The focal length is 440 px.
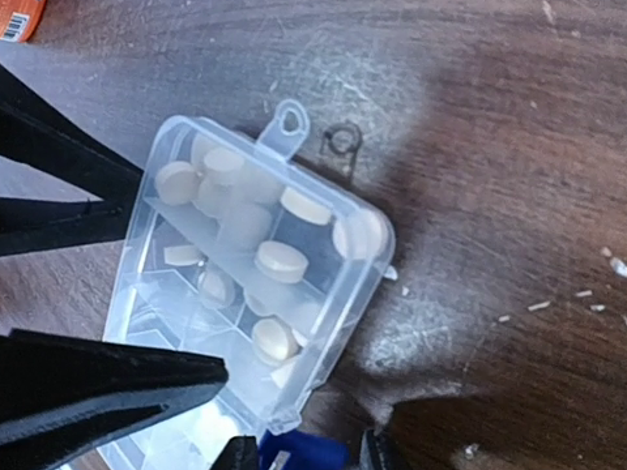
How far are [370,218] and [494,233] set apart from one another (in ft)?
0.084

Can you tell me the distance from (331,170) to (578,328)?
65 millimetres

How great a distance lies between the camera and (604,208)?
2.78 inches

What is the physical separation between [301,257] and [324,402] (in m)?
0.039

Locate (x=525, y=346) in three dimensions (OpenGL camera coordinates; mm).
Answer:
(42, -23, -80)

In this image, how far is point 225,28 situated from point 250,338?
0.091 m

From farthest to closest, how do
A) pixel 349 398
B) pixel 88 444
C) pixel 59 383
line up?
pixel 349 398, pixel 88 444, pixel 59 383

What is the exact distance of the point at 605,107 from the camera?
0.069 metres

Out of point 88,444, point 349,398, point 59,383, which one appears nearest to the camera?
point 59,383

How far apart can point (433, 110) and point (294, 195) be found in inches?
1.40

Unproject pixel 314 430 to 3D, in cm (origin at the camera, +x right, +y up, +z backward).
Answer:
(0.0, -5.2, -11.0)

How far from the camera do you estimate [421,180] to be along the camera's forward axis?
9.2cm

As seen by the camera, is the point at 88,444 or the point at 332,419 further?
the point at 332,419

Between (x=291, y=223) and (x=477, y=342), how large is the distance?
1.91 inches

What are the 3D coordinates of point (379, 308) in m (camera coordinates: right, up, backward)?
(0.015, -0.017, -0.098)

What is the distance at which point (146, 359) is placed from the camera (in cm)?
7.7

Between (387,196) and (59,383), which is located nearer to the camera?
(59,383)

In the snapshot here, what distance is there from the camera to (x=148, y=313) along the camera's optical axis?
0.119m

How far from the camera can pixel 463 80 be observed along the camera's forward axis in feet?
0.279

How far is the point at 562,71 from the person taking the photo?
0.073 meters

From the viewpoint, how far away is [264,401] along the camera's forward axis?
9.9 cm

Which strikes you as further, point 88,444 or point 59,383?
point 88,444

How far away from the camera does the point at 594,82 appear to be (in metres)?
0.070
